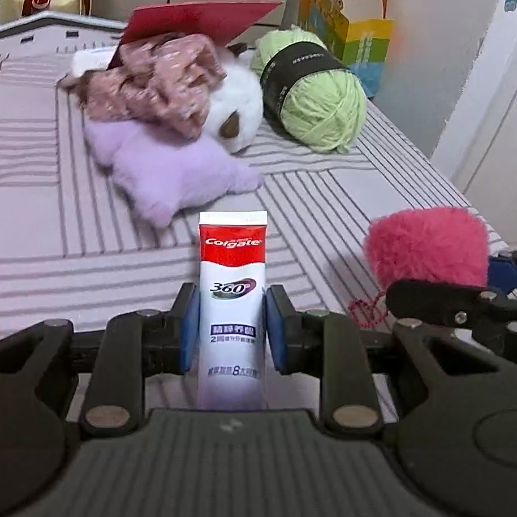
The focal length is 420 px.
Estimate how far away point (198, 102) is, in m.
0.216
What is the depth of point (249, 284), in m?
0.162
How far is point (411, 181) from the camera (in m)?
0.344
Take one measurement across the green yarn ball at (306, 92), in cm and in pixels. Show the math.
True span ≈ 12.1 cm
Edge pixels: (257, 41), (354, 141)
Apparent span = sqrt((354 - 257)^2 + (141 - 41)^2) = 139 px
